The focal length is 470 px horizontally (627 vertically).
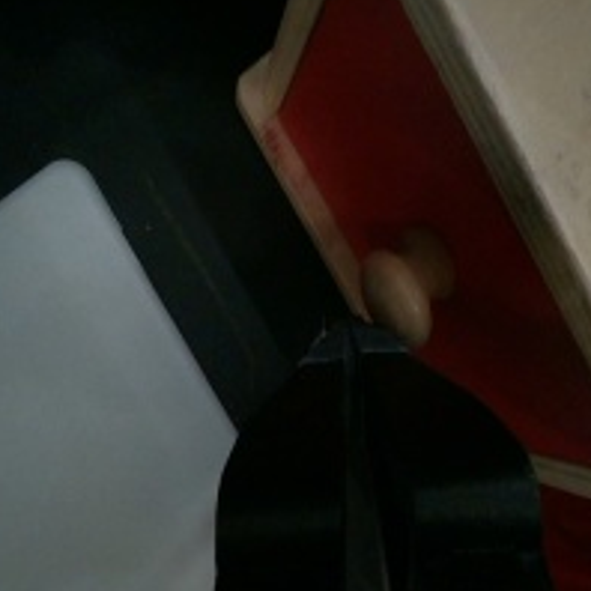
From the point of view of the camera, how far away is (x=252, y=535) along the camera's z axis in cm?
7.1

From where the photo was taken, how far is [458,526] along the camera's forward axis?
6.9 cm

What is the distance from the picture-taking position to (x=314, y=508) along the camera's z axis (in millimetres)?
71

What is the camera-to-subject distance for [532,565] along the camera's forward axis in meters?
0.069

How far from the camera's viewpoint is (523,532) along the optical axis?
69 mm

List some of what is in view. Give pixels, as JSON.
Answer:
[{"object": "small wooden knob", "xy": [404, 279]}]

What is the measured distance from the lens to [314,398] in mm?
97

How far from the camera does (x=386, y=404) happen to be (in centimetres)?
9.3
